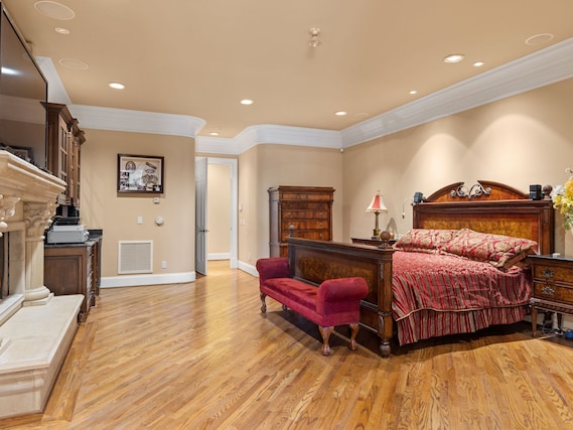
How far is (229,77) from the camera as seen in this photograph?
14.2 ft

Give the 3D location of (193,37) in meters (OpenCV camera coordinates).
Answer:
(-0.83, -1.59, 3.40)

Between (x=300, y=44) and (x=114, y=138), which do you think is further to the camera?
(x=114, y=138)

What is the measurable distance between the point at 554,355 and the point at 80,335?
4087 millimetres

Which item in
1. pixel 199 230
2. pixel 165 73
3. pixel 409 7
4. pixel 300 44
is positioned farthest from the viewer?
pixel 199 230

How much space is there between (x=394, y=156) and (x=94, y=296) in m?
4.67

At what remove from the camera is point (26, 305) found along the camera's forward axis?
3.19 m

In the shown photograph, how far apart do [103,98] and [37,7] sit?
2.35m

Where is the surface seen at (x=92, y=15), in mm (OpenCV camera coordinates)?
(-1559, -1599, 3022)

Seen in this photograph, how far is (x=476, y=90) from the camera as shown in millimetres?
4526

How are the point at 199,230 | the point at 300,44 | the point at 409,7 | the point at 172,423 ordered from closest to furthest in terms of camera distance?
the point at 172,423
the point at 409,7
the point at 300,44
the point at 199,230

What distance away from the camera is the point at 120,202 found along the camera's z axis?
5.85m

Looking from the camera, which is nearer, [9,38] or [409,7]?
[9,38]

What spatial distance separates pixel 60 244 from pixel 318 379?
2.90m

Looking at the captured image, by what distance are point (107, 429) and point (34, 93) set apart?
2.49m

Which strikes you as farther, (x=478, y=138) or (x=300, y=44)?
(x=478, y=138)

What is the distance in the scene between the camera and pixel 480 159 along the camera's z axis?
4.55 meters

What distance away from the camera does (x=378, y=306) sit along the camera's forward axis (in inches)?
121

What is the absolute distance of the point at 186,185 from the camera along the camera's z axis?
6250mm

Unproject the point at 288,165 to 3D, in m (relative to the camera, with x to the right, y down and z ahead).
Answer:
(0.04, -0.90, 6.91)

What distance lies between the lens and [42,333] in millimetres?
2522

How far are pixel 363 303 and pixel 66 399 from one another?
2253 millimetres

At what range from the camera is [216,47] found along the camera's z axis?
360cm
